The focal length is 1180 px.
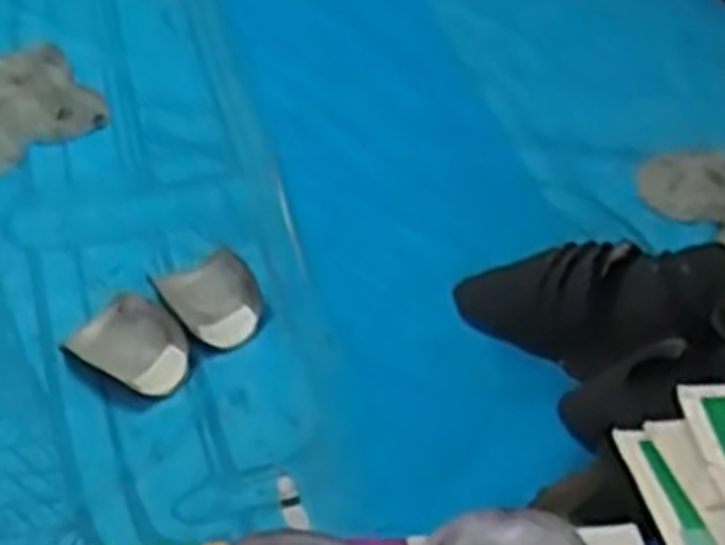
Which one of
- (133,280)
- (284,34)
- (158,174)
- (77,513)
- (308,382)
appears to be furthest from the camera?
(284,34)

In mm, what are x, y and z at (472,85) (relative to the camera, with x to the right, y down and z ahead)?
(145, -249, 1656)

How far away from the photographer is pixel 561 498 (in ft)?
3.357

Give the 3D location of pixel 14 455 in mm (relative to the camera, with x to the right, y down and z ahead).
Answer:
(-335, 176, 1103)

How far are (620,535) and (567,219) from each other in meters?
0.647

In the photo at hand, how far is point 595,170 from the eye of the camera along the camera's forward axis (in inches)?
58.81

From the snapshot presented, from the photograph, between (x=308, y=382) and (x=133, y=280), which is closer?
(x=308, y=382)

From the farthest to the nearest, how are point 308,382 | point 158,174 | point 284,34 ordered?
point 284,34, point 158,174, point 308,382

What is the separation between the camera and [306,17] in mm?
1820

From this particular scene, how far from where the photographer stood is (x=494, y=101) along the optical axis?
5.330ft

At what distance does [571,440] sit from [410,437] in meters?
0.147

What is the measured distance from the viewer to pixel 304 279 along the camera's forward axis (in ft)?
4.329

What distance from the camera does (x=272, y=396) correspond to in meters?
1.175

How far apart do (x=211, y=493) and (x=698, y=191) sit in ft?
2.338

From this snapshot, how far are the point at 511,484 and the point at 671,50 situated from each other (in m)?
0.873

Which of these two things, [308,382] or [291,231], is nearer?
[308,382]

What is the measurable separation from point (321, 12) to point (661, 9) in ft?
1.619

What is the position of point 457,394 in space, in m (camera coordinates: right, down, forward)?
(0.092, 0.120, 1.167)

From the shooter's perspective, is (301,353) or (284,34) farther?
(284,34)

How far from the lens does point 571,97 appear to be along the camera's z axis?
5.347ft

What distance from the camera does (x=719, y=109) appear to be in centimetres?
158.4

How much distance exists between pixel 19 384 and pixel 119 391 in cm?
10.4

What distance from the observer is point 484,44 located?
175.3cm
